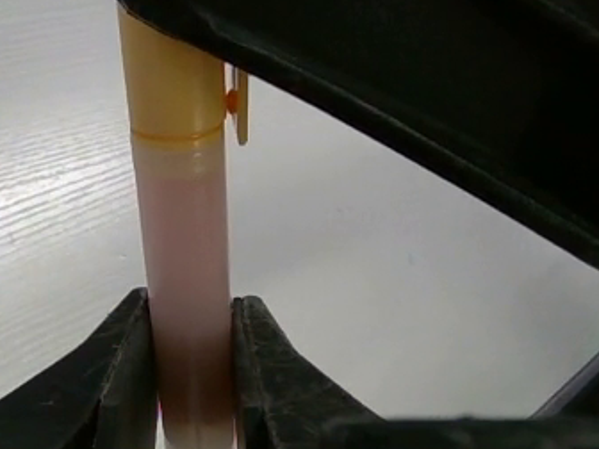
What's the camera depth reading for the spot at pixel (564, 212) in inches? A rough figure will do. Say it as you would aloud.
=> Four inches
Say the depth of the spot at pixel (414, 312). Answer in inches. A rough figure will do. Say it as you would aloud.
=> Nineteen inches
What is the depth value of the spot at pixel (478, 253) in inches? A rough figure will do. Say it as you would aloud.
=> Twenty-two inches
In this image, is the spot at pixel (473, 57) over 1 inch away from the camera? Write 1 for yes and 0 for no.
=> 1
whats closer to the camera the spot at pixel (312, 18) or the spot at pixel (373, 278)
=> The spot at pixel (312, 18)
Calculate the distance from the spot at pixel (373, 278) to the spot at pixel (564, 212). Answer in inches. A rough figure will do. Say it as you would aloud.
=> Fifteen inches
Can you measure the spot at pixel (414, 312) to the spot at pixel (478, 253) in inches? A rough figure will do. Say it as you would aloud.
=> Four inches
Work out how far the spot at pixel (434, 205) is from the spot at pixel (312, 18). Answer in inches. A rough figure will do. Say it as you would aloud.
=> Nineteen inches
